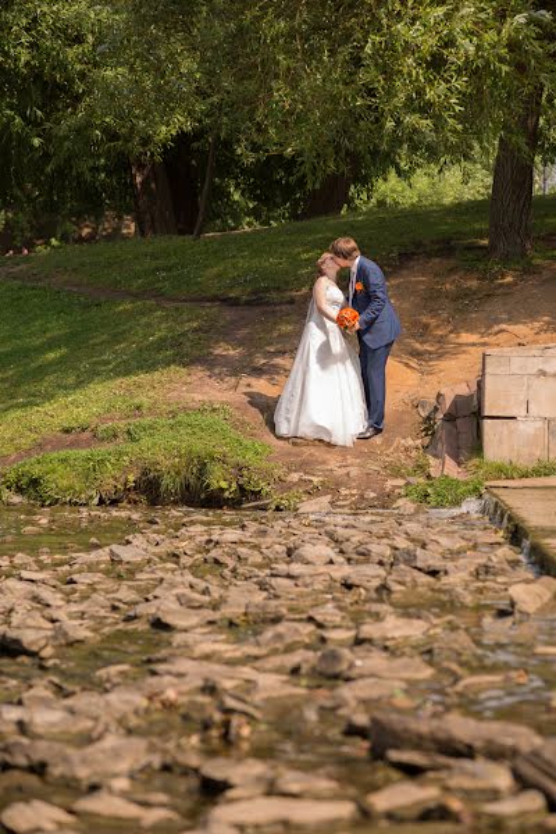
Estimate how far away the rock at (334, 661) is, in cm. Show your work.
Opposite edges: (314, 664), (354, 663)
True span ≈ 23.0 cm
Span in the image = √((354 − 314)² + (664 − 663)²) = 40 px
Focal length ≈ 2300 px
Distance = focal length × true span ÷ span in the image = 2300 × 23.0 ÷ 40 = 1322.5 cm
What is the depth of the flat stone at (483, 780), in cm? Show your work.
Opposite edges: (441, 773), (514, 781)
True span ≈ 32.8 cm
Span in the image = √((514 − 441)² + (781 − 773)²) = 73 px
Distance = focal length × true span ÷ span in the image = 2300 × 32.8 ÷ 73 = 1033.4 cm
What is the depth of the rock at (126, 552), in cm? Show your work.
Opposite edges: (109, 554), (147, 554)
True span ≈ 34.6 cm
Span in the image = 147 − 109 = 38 px
Distance = focal length × true span ÷ span in the image = 2300 × 34.6 ÷ 38 = 2094.2 cm
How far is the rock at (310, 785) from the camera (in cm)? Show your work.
Opposite edges: (271, 783), (340, 788)
True span ≈ 30.8 cm
Span in the image = √((340 − 271)² + (788 − 783)²) = 69 px
Distance = focal length × true span ÷ span in the image = 2300 × 30.8 ÷ 69 = 1026.7 cm
